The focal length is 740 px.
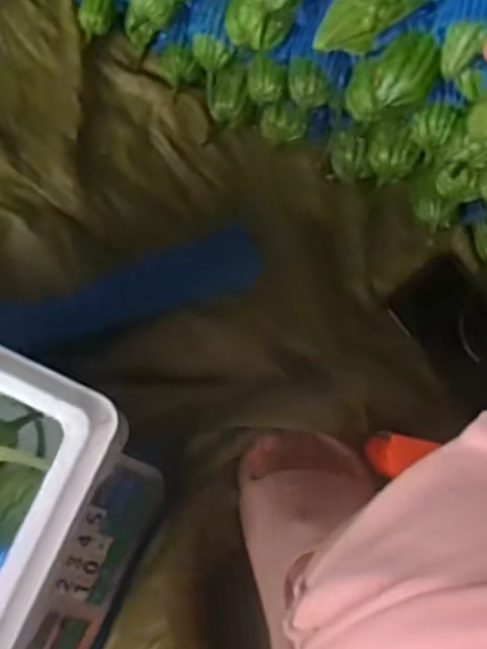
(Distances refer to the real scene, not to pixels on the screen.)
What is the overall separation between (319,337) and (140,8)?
0.314 metres

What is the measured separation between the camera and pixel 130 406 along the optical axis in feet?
1.955

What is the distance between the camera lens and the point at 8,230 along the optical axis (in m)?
0.654

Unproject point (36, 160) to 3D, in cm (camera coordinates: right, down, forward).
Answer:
(-18.7, -14.9, 66.4)

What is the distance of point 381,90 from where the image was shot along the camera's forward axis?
54.8 cm

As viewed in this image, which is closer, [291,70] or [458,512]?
[458,512]

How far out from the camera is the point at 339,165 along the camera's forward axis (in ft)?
2.188

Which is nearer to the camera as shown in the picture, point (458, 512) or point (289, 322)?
point (458, 512)

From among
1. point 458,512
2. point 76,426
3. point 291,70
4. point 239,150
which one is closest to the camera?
point 458,512

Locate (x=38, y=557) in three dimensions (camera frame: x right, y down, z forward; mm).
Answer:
(-102, 116, 361)

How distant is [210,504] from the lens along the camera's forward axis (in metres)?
0.611

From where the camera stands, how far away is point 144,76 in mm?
686

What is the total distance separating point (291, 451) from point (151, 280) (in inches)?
7.34

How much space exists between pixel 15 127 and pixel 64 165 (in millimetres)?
67

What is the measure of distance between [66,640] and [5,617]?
0.758 ft

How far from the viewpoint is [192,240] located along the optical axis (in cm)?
64.5

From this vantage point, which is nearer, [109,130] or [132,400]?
[132,400]

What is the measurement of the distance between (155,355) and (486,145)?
29.6cm

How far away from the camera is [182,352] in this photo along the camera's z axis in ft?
2.034

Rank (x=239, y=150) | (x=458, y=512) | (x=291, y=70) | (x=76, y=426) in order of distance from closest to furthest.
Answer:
(x=458, y=512), (x=76, y=426), (x=291, y=70), (x=239, y=150)

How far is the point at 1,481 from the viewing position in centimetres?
41.7

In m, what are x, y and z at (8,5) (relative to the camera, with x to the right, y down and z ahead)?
(-0.218, -0.295, 0.680)

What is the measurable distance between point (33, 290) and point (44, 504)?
0.294 meters
